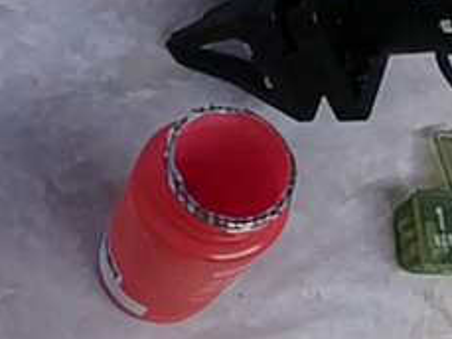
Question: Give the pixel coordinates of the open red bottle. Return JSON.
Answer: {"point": [200, 217]}

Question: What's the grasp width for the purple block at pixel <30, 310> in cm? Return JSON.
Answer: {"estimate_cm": null}

